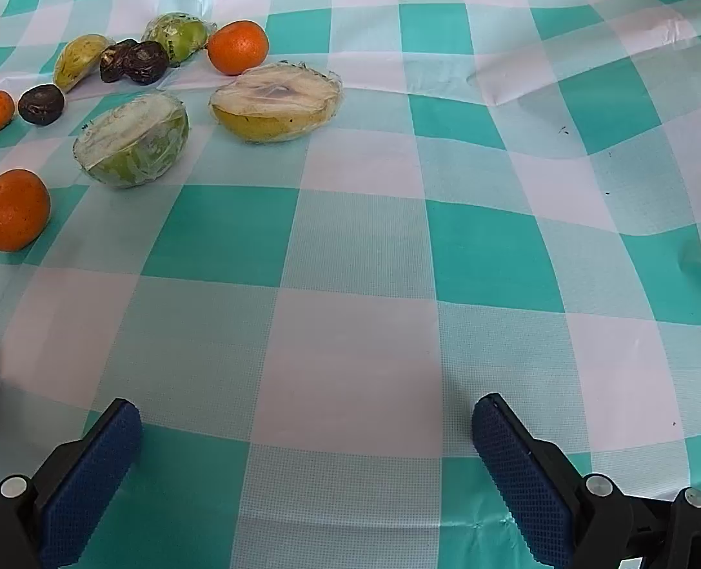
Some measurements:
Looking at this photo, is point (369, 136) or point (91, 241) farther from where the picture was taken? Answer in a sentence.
Of point (369, 136) and point (91, 241), the camera is farther from point (369, 136).
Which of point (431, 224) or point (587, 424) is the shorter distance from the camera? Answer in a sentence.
When point (431, 224) and point (587, 424) are compared by distance to the camera, the closer is point (587, 424).
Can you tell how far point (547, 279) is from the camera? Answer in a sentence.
The distance between the lens and point (547, 279) is 0.158 meters.
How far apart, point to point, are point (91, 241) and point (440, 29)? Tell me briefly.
Straight-line distance, point (91, 241) to point (440, 29): 0.293 meters.
